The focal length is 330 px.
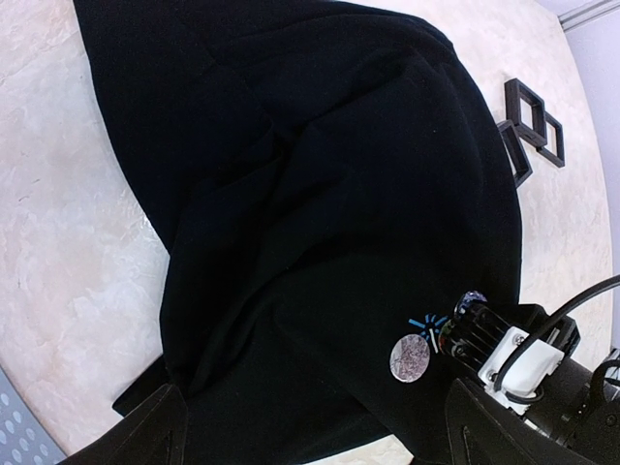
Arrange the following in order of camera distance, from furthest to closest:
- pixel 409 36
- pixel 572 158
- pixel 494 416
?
pixel 572 158
pixel 409 36
pixel 494 416

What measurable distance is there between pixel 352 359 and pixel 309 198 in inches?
4.88

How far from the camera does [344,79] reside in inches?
9.59

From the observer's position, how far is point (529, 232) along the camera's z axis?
352 millimetres

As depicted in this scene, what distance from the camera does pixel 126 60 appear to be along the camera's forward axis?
199mm

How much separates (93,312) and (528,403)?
303mm

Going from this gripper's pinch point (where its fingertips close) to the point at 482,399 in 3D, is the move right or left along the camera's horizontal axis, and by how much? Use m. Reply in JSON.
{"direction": "right", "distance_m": 0.048}

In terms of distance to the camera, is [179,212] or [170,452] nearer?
[170,452]

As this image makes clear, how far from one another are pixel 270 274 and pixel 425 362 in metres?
0.168

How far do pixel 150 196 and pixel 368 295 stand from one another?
6.79 inches

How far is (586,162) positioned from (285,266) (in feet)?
1.816

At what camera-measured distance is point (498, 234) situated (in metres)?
0.273

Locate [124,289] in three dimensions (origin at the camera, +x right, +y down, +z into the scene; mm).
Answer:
(-124, 41, 203)

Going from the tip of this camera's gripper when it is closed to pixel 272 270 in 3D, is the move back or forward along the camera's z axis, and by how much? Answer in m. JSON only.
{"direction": "forward", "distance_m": 0.125}

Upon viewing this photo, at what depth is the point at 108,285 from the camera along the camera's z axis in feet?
0.654

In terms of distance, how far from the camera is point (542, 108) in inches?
14.35

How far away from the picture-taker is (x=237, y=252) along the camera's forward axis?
0.709 feet

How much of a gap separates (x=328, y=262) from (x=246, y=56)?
0.165 meters

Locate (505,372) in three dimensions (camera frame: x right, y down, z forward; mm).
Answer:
(110, 81, 156)

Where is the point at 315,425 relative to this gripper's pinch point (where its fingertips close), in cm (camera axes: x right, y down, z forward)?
(0.5, 10.0, 14.0)

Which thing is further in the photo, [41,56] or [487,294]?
[487,294]

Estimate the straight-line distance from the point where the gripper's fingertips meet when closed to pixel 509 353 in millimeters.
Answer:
130

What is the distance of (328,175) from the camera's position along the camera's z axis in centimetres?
24.3

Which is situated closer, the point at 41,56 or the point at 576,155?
the point at 41,56

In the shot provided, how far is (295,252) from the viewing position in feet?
0.743

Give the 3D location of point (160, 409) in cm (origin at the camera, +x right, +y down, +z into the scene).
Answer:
(-4.1, 5.0, 7.8)

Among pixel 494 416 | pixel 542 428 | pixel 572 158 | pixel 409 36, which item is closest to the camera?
pixel 494 416
